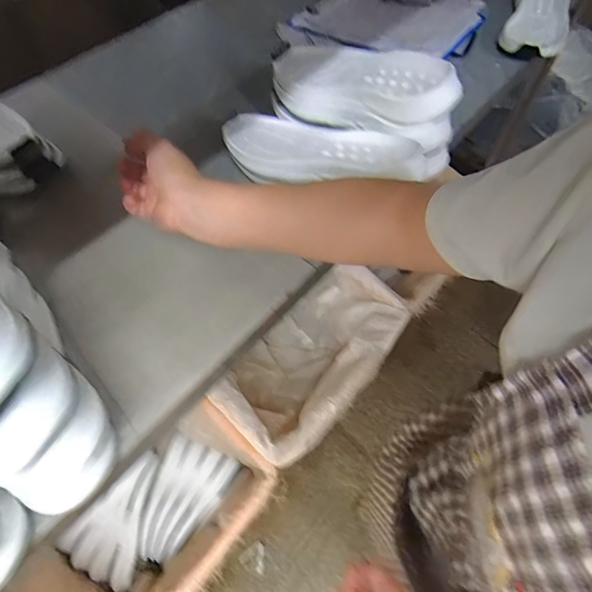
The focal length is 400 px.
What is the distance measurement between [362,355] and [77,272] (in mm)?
605

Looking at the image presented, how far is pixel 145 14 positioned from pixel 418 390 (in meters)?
1.740

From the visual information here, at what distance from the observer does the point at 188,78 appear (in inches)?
29.49

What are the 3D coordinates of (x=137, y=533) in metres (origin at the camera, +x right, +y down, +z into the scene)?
(-0.368, 0.554, 0.938)

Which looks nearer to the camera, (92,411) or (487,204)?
(487,204)

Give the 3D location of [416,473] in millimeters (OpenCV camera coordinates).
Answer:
(135, 200, 453)

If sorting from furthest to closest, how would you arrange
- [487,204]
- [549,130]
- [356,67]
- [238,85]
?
[549,130] > [238,85] > [356,67] > [487,204]

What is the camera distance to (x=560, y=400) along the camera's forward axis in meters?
0.201

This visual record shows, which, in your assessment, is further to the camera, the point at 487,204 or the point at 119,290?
the point at 119,290

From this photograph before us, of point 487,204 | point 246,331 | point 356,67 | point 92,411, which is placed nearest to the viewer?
point 487,204

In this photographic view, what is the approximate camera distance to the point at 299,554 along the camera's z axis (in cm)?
113.7

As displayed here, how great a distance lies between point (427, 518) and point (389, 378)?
3.349 feet

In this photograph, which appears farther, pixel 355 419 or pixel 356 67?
pixel 355 419

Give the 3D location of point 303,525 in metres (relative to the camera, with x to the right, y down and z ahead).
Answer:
(0.022, 0.665, 1.166)

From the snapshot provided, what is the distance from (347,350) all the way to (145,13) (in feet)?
5.030

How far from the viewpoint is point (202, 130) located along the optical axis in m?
0.623

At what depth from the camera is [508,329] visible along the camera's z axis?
25.0cm

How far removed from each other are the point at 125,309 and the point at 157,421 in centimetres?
12.9

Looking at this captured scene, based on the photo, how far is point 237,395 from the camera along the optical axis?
81.8cm

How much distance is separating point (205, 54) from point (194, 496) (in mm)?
981

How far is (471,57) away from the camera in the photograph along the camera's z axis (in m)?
0.704

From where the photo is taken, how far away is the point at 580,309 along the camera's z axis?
0.204 m

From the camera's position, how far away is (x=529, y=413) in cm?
22.0
